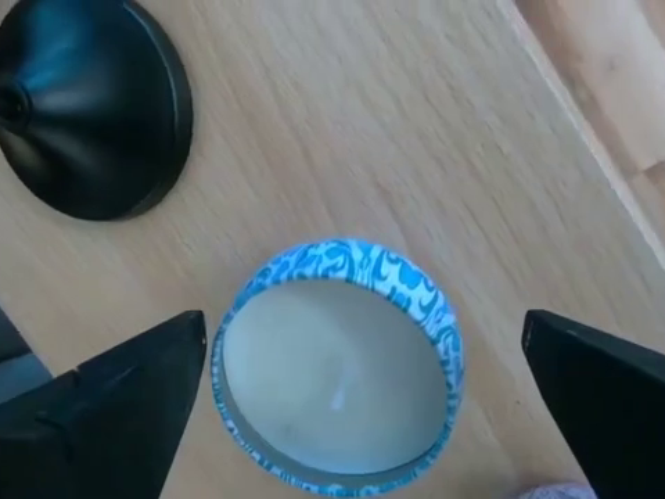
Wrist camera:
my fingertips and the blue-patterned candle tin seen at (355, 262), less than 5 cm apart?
yes
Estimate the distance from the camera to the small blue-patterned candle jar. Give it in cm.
10.3
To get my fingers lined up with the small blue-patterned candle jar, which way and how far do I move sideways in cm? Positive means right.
-0.9
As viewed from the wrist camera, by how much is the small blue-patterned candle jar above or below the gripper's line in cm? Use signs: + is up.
-0.3
